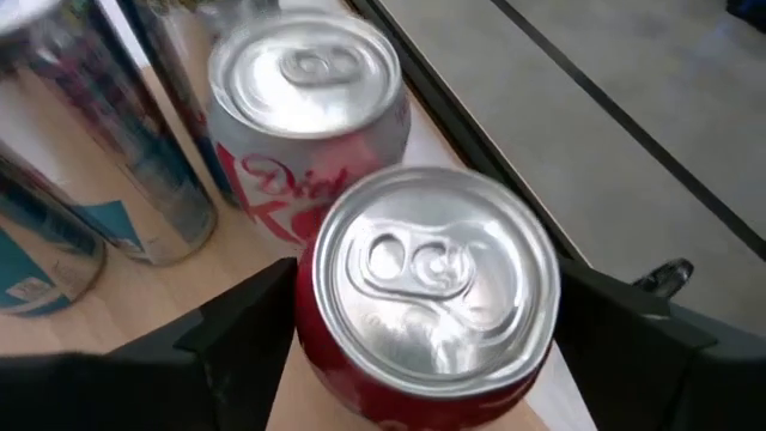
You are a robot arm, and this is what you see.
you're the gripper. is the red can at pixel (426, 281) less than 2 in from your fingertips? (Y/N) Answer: Y.
